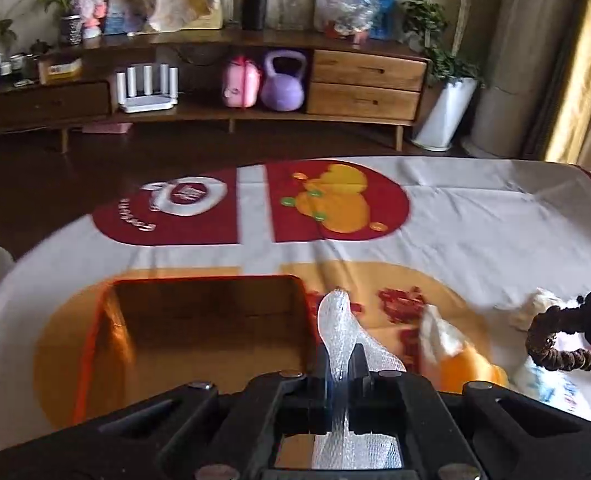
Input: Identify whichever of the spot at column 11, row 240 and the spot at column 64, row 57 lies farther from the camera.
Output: the spot at column 64, row 57
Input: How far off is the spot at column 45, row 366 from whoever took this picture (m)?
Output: about 0.33 meters
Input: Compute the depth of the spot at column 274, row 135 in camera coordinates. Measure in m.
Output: about 1.86 meters
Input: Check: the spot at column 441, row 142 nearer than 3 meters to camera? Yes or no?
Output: yes
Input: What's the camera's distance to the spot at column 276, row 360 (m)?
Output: about 0.36 meters
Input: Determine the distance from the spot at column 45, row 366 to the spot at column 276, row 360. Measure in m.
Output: about 0.22 meters
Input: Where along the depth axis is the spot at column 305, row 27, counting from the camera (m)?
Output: about 1.80 meters
